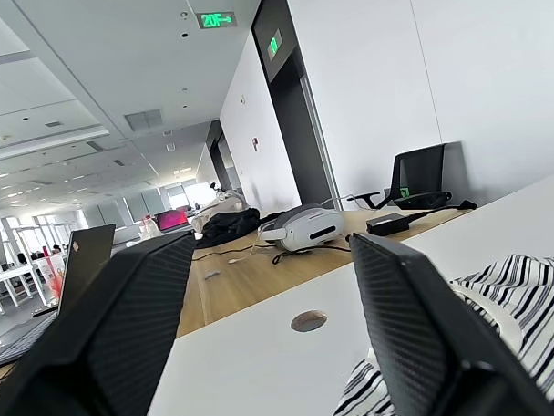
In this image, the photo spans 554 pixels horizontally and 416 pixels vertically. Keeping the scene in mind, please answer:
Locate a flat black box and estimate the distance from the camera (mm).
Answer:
[392,222], 740 mm

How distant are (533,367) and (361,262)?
240mm

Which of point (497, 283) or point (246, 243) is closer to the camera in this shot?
point (497, 283)

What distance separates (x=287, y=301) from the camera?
18.10 inches

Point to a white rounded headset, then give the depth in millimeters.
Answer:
(301,227), 714 millimeters

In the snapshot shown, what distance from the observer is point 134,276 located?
0.06 m

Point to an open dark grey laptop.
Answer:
[89, 255]

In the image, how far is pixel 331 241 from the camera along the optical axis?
0.80 metres

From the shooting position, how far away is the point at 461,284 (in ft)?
1.19

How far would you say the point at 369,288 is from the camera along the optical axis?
84 mm

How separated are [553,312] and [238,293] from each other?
0.51m

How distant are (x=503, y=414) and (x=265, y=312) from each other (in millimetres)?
431

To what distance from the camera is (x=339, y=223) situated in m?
0.74

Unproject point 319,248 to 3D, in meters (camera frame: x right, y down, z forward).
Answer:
(0.117, 0.112, 0.751)

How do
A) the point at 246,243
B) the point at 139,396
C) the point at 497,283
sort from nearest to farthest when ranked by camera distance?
the point at 139,396, the point at 497,283, the point at 246,243

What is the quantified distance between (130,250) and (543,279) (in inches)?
16.43

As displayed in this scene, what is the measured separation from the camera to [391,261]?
6.9cm

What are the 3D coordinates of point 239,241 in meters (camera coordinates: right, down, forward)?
(-0.166, 0.147, 1.201)

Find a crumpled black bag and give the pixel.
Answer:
(227, 223)

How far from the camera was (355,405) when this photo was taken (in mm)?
224

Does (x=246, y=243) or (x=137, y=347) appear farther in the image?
(x=246, y=243)

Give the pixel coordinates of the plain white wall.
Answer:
(497, 83)
